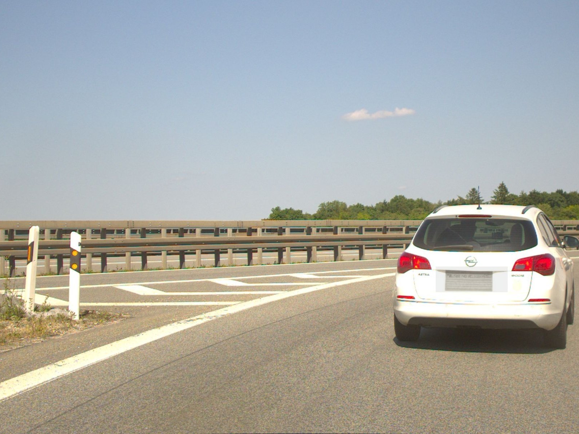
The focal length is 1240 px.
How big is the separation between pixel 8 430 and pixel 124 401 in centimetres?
142

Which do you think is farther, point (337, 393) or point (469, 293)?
point (469, 293)

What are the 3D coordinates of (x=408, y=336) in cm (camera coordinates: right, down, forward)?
(113, 113, 1186)

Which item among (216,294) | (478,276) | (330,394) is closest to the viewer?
(330,394)

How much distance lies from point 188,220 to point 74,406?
69.3 feet

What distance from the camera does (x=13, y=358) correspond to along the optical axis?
1133 centimetres

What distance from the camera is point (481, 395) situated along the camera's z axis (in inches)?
392

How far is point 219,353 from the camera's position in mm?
12049

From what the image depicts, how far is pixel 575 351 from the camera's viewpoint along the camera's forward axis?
505 inches

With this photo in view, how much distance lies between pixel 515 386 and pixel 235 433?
318cm

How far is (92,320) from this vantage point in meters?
14.9

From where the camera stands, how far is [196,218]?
98.8ft

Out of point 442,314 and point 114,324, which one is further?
point 114,324

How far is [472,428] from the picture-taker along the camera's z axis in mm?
8457

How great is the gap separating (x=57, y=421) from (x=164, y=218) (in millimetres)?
21020

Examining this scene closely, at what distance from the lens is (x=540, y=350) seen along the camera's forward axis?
1275cm

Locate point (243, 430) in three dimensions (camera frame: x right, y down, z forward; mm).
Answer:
(-301, 1398, 8169)

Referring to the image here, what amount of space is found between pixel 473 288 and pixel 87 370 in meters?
3.69

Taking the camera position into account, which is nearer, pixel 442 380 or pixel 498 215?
pixel 442 380

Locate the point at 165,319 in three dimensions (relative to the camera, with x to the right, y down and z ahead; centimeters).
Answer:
(-151, 125, 1513)

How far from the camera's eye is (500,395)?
986 centimetres

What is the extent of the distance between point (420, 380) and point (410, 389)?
54 cm

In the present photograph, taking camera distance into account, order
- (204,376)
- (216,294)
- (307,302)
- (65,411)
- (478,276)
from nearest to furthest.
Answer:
(65,411), (204,376), (478,276), (307,302), (216,294)
